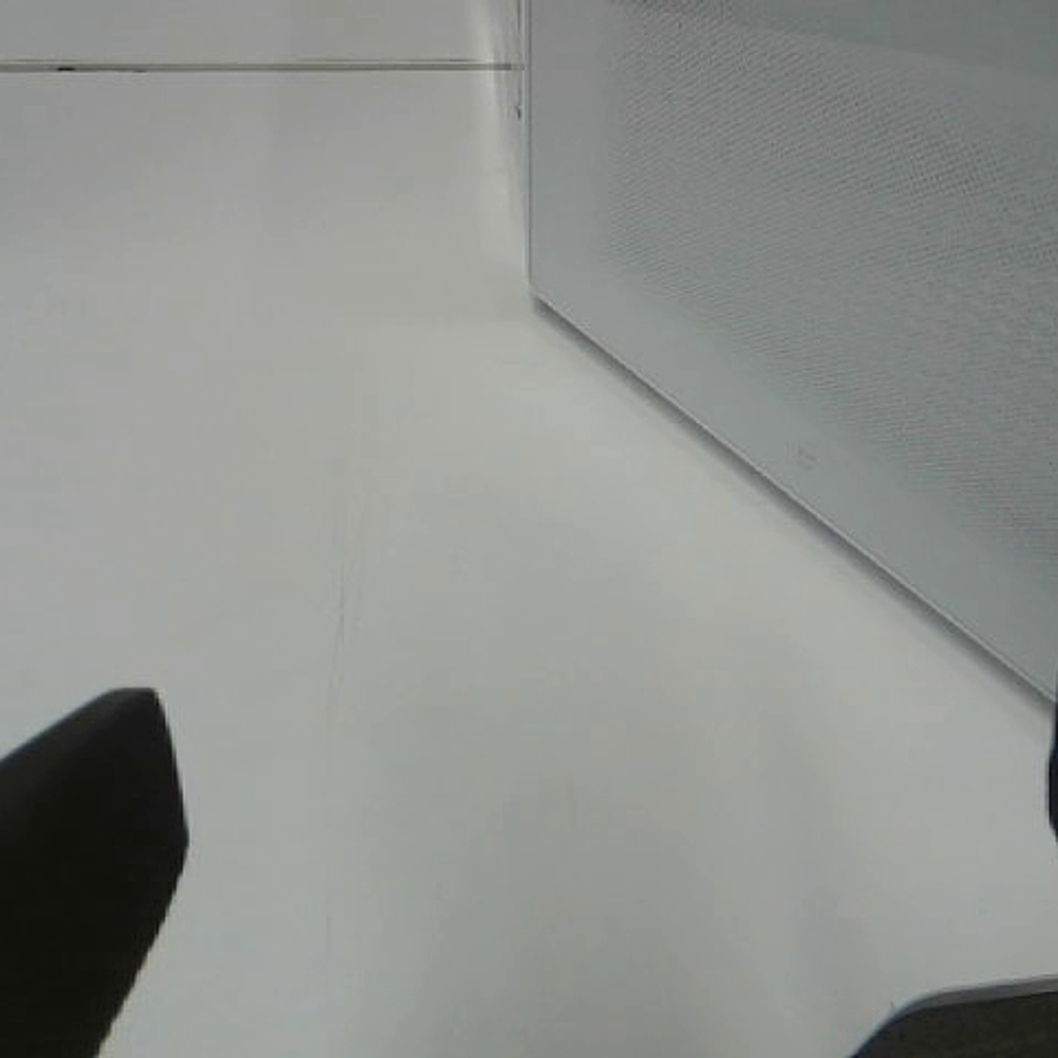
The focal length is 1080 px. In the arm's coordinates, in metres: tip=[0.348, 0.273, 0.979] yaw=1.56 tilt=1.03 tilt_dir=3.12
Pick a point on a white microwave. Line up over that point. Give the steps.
White microwave: pixel (975, 263)
Where the gripper would land: below the image
Error right in the image ≈ 0.110 m
Error up in the image ≈ 0.204 m
Image right, in the arm's axes = (cos(yaw), sin(yaw)) = (cos(1.56), sin(1.56)) = (0.011, 1.000)
Image up, in the arm's axes = (-sin(yaw), cos(yaw)) = (-1.000, 0.011)
Move = error right × image right + error up × image up = 0.110 × (0.011, 1.000) + 0.204 × (-1.000, 0.011) = (-0.203, 0.112) m
Target = tip + move = (0.348, 0.273) + (-0.203, 0.112) = (0.145, 0.385) m
Length of the move = √((-0.203)² + 0.112²) = 0.232 m
Lined up already (within 0.02 m)? 0.232 ≥ 0.02, so no
